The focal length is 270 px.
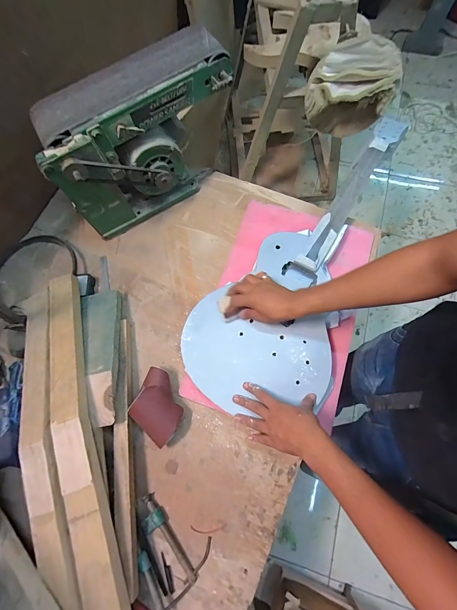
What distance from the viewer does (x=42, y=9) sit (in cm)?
65.1

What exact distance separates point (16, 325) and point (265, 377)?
0.568 meters

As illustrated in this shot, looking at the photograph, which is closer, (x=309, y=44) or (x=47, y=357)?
(x=47, y=357)

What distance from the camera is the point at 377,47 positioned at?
70.6 centimetres

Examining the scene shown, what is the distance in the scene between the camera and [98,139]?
527 mm

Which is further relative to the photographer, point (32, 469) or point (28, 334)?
point (28, 334)

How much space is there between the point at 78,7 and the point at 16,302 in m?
0.756

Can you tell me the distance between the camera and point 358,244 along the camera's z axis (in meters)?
0.679

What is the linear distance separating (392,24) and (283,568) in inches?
122.02

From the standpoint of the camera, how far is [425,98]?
1690mm

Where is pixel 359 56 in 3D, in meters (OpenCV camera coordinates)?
(0.351, -0.665, 0.720)

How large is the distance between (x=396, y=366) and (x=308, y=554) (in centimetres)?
106.2

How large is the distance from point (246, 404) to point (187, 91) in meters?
0.637

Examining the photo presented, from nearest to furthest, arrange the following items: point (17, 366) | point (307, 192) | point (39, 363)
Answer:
point (39, 363) → point (17, 366) → point (307, 192)

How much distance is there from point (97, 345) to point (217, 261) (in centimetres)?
34.7

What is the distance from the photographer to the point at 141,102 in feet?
1.683

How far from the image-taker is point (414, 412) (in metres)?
0.388

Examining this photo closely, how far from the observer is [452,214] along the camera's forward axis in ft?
4.849

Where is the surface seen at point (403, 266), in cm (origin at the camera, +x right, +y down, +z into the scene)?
(24.6, -5.4, 37.8)

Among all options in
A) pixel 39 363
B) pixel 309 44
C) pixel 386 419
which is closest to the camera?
pixel 386 419

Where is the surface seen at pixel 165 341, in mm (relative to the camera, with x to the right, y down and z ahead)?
(-150, 88, 646)

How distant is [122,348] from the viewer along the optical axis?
0.618 meters

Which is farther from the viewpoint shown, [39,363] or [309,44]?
[309,44]
